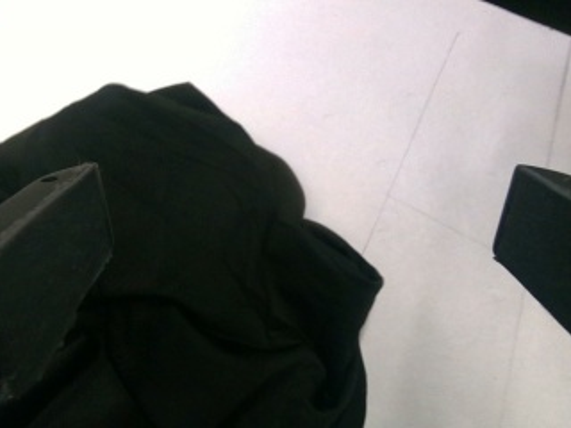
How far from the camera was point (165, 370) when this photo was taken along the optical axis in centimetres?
12.3

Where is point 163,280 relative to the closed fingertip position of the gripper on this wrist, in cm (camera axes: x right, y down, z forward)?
(-4.3, 2.7, 2.0)

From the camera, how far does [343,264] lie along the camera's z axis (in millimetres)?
168

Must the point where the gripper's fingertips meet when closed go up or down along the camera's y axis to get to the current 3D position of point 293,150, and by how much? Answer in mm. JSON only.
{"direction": "up", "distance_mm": 35}

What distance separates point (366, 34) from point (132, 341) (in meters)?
0.286

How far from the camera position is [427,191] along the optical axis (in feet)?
0.811

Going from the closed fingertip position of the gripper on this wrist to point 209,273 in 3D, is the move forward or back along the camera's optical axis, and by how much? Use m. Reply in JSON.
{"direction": "forward", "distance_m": 0.028}

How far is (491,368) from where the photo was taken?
200 mm

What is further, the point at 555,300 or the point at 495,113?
the point at 495,113

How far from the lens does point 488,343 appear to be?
20.7 cm

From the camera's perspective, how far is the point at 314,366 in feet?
0.509

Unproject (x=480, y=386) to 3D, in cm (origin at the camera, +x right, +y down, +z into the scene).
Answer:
(9.8, 8.7, 19.5)

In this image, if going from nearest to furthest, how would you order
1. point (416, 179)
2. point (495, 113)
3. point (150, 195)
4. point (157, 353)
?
point (157, 353) < point (150, 195) < point (416, 179) < point (495, 113)

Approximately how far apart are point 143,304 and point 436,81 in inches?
10.63

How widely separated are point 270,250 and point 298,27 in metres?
0.208

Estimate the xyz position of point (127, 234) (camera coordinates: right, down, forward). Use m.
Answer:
(-0.056, 0.007, 0.135)

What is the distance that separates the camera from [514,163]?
27.1 cm

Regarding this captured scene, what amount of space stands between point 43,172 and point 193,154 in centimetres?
5.8

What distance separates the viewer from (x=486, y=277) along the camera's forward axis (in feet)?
0.739

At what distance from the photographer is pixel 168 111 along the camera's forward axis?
0.170 metres

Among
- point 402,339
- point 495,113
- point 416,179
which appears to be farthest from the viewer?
point 495,113

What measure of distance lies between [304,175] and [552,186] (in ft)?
0.548

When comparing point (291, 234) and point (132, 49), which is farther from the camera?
point (132, 49)

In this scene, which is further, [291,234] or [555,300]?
[291,234]

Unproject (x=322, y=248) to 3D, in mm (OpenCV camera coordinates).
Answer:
(16, 15, 172)

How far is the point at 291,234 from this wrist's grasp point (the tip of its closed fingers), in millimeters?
70

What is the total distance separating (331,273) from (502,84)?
244 millimetres
